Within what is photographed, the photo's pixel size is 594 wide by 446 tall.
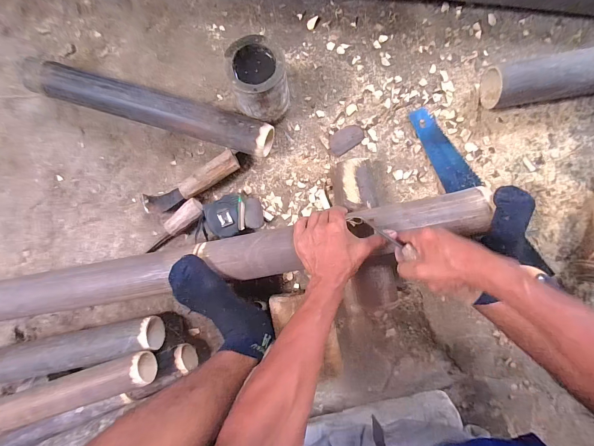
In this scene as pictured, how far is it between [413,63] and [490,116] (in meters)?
0.181

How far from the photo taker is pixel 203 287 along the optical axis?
19.04 inches

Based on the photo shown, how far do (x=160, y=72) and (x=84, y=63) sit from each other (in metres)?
0.182

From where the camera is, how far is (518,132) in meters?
0.561

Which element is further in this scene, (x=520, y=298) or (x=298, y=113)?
(x=298, y=113)

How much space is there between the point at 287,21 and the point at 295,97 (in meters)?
0.157

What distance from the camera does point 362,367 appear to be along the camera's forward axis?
0.582 m

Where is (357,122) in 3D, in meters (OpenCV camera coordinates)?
(0.121, -0.203, 0.588)

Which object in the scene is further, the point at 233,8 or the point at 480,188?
the point at 233,8

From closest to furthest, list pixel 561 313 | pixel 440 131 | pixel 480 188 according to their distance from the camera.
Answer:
pixel 561 313, pixel 480 188, pixel 440 131

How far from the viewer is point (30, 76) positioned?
551 millimetres

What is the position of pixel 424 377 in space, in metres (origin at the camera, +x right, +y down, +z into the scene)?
(0.251, 0.305, 0.574)

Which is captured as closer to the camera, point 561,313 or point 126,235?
point 561,313

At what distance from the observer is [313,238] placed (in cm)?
45.0

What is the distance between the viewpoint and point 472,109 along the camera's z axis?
56.8 centimetres

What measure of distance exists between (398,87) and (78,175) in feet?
2.265

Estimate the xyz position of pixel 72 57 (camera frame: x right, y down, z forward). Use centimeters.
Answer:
(-48.6, -35.9, 63.2)

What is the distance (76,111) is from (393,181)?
679 mm

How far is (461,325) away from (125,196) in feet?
2.382

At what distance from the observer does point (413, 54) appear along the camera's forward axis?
1.903ft

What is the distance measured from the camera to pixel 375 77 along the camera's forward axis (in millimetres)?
585

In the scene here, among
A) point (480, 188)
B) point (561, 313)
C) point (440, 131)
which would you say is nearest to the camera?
point (561, 313)

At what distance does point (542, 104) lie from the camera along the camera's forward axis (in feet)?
1.827
